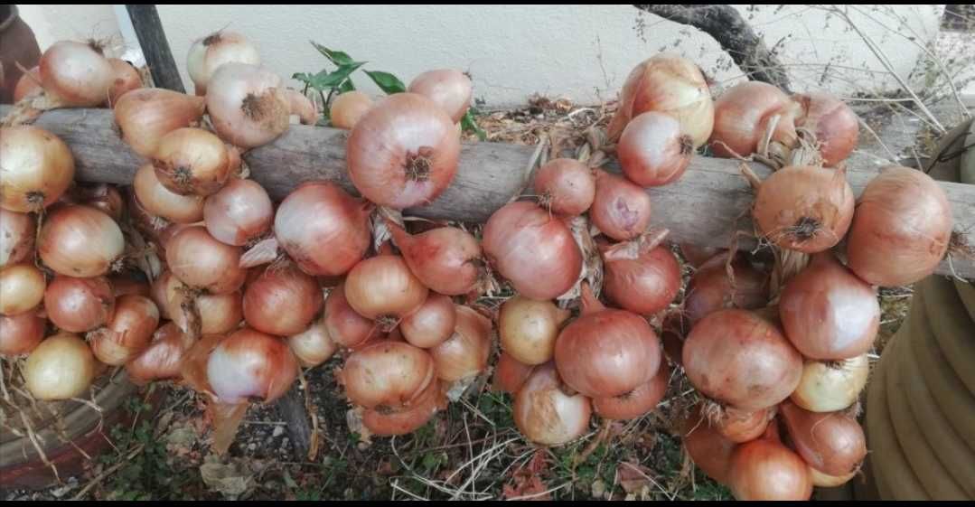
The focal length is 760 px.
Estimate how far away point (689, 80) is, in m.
0.609
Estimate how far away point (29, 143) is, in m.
0.673
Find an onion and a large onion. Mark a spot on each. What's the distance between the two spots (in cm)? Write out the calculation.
Onion: at (741, 360), depth ≈ 57.6 cm
Large onion: at (899, 228), depth ≈ 52.9 cm
Difference in the image plane ≈ 13.6 cm
Depth difference = 57.6 - 52.9 = 4.7 cm
Distance = √(difference in the image plane² + depth difference²) = √(13.6² + 4.7²) = 14.4 cm
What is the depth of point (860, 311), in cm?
56.2
